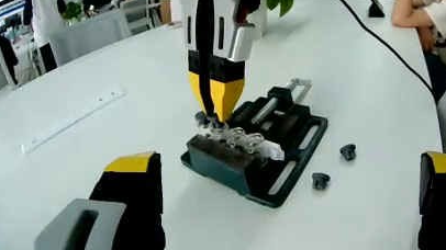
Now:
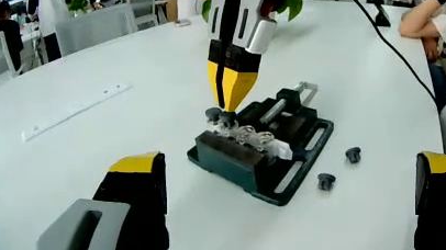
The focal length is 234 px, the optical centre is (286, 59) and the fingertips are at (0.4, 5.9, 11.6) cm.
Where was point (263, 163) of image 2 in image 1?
[254, 166]
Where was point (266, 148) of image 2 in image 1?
[257, 150]
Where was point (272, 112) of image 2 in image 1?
[264, 111]
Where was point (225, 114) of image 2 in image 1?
[215, 117]
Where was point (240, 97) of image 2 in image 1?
[231, 101]
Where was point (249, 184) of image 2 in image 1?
[242, 187]
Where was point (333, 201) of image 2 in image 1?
[329, 201]
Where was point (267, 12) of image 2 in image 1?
[244, 18]
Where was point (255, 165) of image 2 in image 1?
[245, 167]
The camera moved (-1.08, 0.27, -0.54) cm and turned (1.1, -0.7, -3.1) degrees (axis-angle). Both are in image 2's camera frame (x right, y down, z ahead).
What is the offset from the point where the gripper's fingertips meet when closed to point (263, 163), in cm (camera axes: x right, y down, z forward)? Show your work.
In image 1: (254, 166)
Lens distortion: too large to triangulate
Depth ≈ 20.4 cm
Right of the camera ≈ -2.2 cm
Down from the camera ≈ 9.9 cm
From the fingertips = (right, down, depth) − fingertips = (-2.2, 9.9, 20.4) − (0.4, 5.9, 11.6) = (-2.6, 4.0, 8.8) cm
If I closed now, would that point be between the fingertips? no
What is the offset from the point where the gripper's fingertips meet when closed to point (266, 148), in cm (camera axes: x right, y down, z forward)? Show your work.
In image 1: (257, 150)
Lens distortion: too large to triangulate
Depth ≈ 21.6 cm
Right of the camera ≈ -1.9 cm
Down from the camera ≈ 8.7 cm
From the fingertips = (right, down, depth) − fingertips = (-1.9, 8.7, 21.6) − (0.4, 5.9, 11.6) = (-2.3, 2.8, 10.0) cm
If I closed now, would that point be between the fingertips? no
